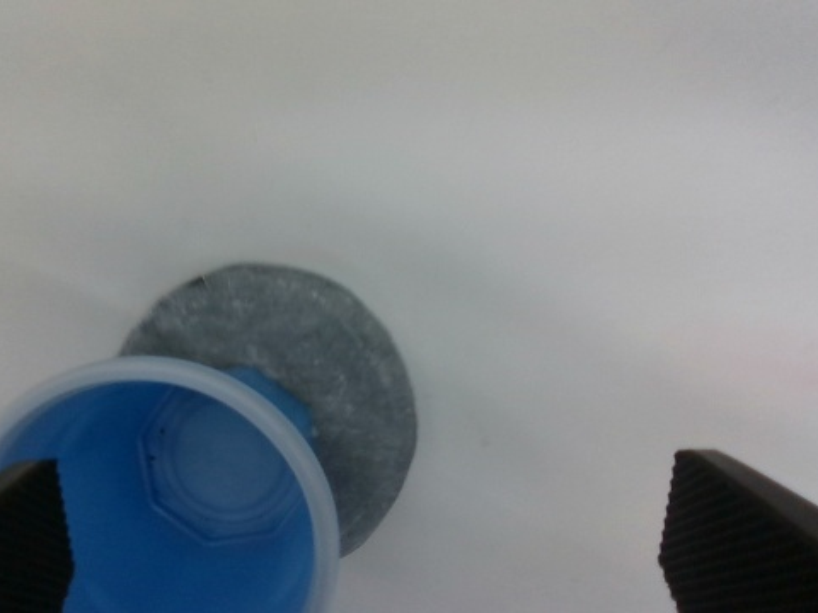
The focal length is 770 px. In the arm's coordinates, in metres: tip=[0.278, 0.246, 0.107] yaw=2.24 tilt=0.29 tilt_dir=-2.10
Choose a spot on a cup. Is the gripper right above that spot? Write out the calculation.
Cup: at (169, 477)
Where the gripper would land: (401, 392)
Gap right in the image ≈ -0.067 m
Gap up in the image ≈ -0.026 m
Image right, in the arm's axes = (cos(yaw), sin(yaw)) = (cos(2.24), sin(2.24)) = (-0.620, 0.784)
Image up, in the arm's axes = (-sin(yaw), cos(yaw)) = (-0.784, -0.620)
Move = gap right * image right + gap up * image up = -0.067 * (-0.620, 0.784) + (-0.026) * (-0.784, -0.620) = (0.062, -0.036) m
Goal = tip + move = (0.278, 0.246) + (0.062, -0.036) = (0.340, 0.210) m
Length of the move = sqrt(0.062^2 + (-0.036)^2) = 0.072 m
Lined up (within 0.02 m)? 0.072 >= 0.02, so no
